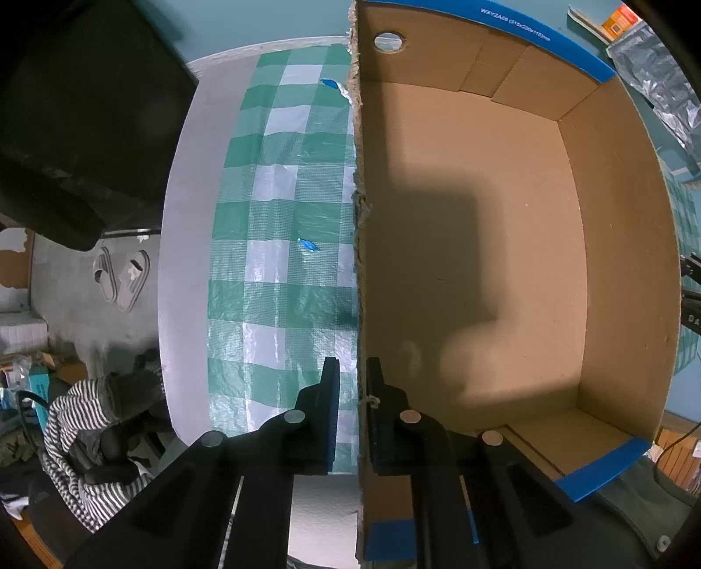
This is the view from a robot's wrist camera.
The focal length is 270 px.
> Is it more than 10 cm from the camera to the empty blue cardboard box at (482, 245)?
Yes
> Not the pixel distance, the real one: how far is the point at (270, 382) from the green checked cloth at (285, 219)?
roughly 11.8 cm
> What's the range from the camera to the point at (386, 406)?
Estimated at 8.5 cm.
> Let me know the depth of the green checked cloth at (285, 219).
Approximately 18.1 cm.
